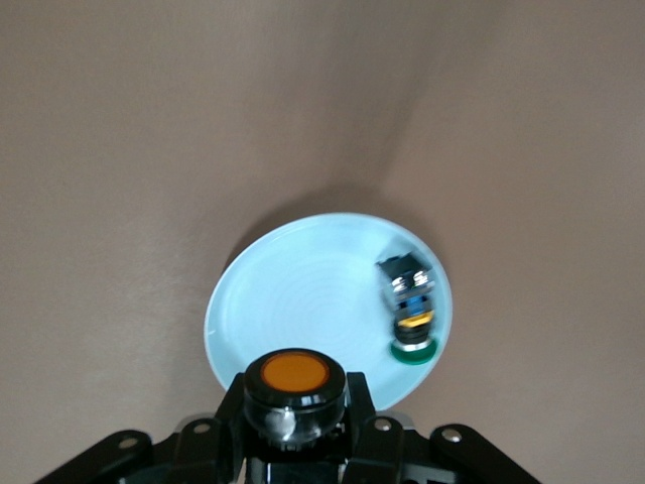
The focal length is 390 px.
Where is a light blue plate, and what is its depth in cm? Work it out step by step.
Pixel: (302, 292)
Edge pixels: (213, 290), (450, 322)
Apparent size = sqrt((450 - 213)**2 + (322 - 290)**2) = 239 px
Physical size ~ 17.9 cm
Depth = focal length * physical size / apparent size = 390 * 17.9 / 239 = 29.2 cm
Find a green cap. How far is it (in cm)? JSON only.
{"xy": [410, 304], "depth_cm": 26.9}
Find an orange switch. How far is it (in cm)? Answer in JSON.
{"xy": [296, 374], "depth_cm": 13.0}
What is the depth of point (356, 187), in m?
0.272
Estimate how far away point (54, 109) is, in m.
0.228
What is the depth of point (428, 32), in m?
0.244
